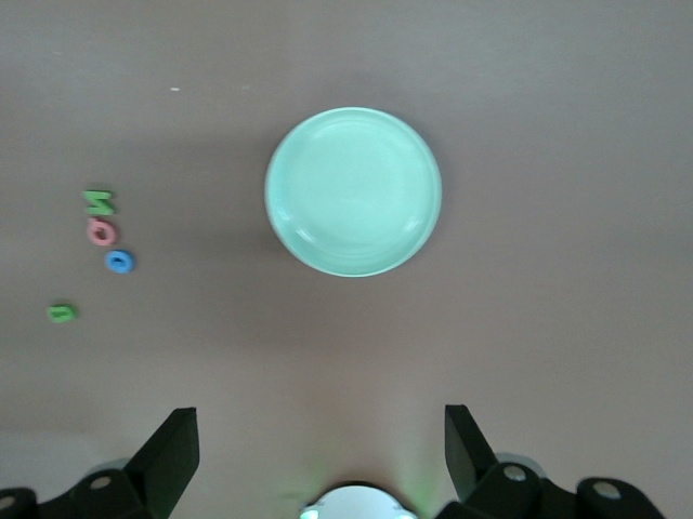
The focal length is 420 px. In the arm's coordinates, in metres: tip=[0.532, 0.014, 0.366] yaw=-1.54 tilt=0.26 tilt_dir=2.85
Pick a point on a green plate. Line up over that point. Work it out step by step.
Green plate: at (353, 191)
Going straight down, the gripper lands at: (361, 204)
Offset right in the image ≈ -0.010 m
Offset up in the image ≈ 0.014 m
Image right, in the arm's axes = (cos(yaw), sin(yaw)) = (cos(-1.54), sin(-1.54)) = (0.031, -1.000)
Image up, in the arm's axes = (-sin(yaw), cos(yaw)) = (1.000, 0.031)
Move = offset right · image right + offset up · image up = -0.010 · (0.031, -1.000) + 0.014 · (1.000, 0.031) = (0.014, 0.010) m
New position = tip + move = (0.532, 0.014) + (0.014, 0.010) = (0.546, 0.024) m
Length of the move = √(0.014² + 0.010²) = 0.017 m
Lined up to begin with (within 0.02 m)? 0.017 < 0.02, so yes
